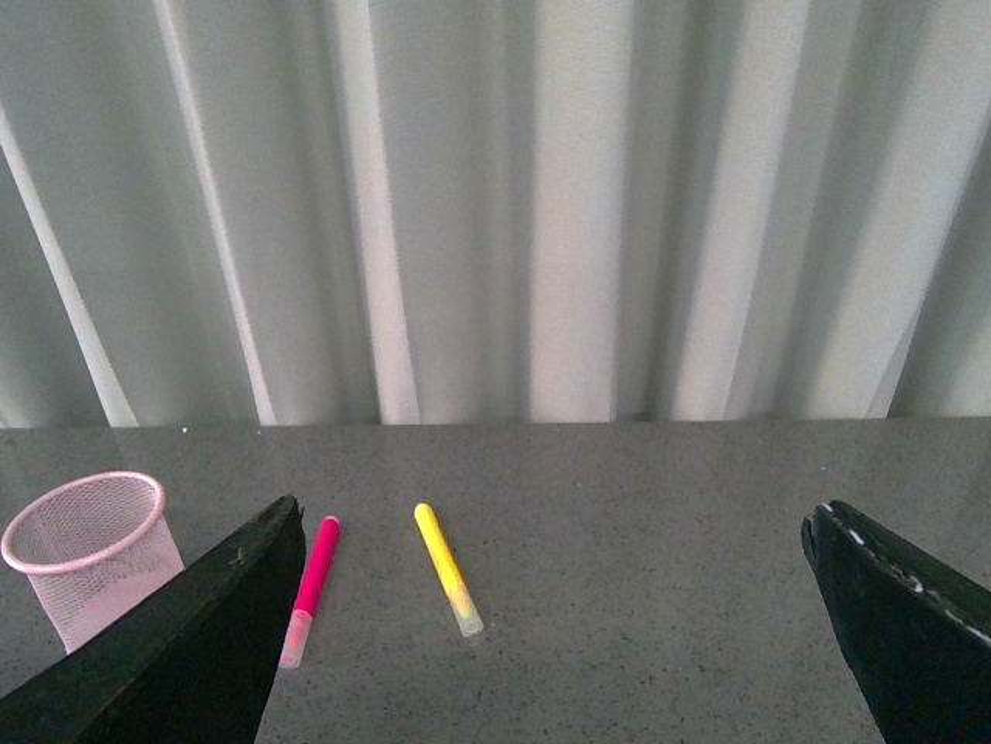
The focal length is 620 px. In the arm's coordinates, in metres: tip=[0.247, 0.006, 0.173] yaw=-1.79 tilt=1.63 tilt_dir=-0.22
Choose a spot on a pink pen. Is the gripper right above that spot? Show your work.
Pink pen: pixel (315, 588)
Where the gripper would land: below the picture
Error right in the picture ~ -0.149 m
Error up in the picture ~ 0.251 m
Picture right, in the arm's axes = (cos(yaw), sin(yaw)) = (cos(-1.79), sin(-1.79)) = (-0.217, -0.976)
Picture up, in the arm's axes = (-sin(yaw), cos(yaw)) = (0.976, -0.217)
Move = error right * picture right + error up * picture up = -0.149 * (-0.217, -0.976) + 0.251 * (0.976, -0.217) = (0.277, 0.091) m
Target = tip + move = (0.247, 0.006) + (0.277, 0.091) = (0.524, 0.097) m
Length of the move = sqrt(0.277**2 + 0.091**2) = 0.292 m
Lined up (within 0.02 m)? 0.292 >= 0.02, so no
